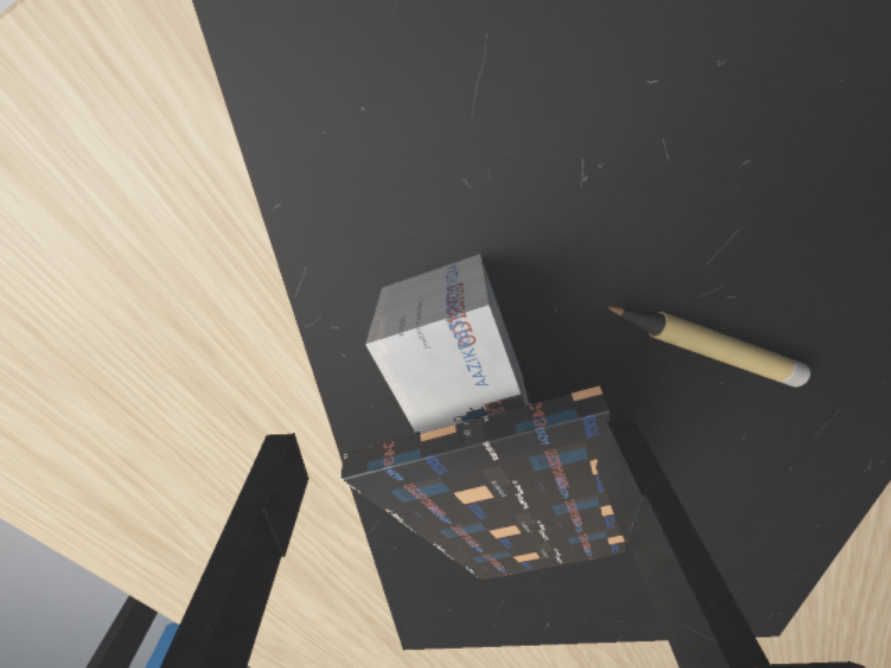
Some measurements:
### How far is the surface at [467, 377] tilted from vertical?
90 deg.

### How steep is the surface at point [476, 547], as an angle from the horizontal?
16 deg.

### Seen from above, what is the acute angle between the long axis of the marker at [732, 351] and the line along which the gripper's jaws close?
23 deg.

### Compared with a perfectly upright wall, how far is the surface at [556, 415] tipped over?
17 deg.

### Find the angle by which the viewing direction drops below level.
58 deg.

